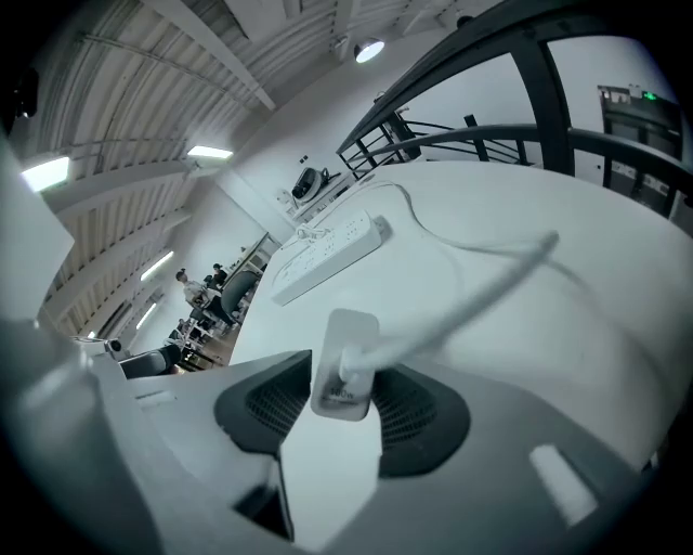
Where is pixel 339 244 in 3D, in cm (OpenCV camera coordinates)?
(-0.7, -4.1, 23.4)

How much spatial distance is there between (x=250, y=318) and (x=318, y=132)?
383.4 centimetres

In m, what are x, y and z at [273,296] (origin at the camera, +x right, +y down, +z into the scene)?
(-0.128, 0.043, 0.278)

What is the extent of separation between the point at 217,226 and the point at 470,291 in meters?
4.879

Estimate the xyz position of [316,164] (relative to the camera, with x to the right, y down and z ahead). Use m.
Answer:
(-0.602, -2.350, 3.139)

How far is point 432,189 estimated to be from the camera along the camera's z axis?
8.80 inches

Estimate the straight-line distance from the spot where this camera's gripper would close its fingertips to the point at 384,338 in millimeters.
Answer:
47

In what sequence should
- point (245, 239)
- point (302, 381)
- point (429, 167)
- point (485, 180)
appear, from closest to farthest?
point (302, 381) → point (485, 180) → point (429, 167) → point (245, 239)

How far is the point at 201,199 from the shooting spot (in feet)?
9.948

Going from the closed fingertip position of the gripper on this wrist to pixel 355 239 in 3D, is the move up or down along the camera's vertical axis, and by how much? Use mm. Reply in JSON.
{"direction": "up", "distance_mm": 98}

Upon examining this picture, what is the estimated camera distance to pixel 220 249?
3.785 meters

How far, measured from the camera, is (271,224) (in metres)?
3.745

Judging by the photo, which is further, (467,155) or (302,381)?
(467,155)

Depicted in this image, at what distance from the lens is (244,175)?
9.864 ft

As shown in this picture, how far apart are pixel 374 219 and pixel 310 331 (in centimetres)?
21.4

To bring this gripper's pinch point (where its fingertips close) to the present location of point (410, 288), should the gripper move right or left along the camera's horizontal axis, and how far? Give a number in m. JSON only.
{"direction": "right", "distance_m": 0.068}

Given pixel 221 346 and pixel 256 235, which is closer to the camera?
pixel 221 346

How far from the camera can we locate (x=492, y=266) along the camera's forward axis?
10.0cm

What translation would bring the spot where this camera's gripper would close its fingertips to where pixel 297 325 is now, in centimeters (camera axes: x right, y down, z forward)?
(-6.0, 2.3, 11.4)

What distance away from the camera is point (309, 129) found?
8.791 ft

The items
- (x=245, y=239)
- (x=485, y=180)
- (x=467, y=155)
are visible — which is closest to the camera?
(x=485, y=180)

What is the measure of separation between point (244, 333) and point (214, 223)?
4.558 metres

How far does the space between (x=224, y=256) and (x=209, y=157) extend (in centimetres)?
255.4

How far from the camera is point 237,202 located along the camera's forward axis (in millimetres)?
3281

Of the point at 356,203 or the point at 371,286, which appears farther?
the point at 356,203

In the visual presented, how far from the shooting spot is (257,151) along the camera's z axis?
109.30 inches

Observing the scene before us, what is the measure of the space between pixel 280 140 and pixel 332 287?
3.972 m
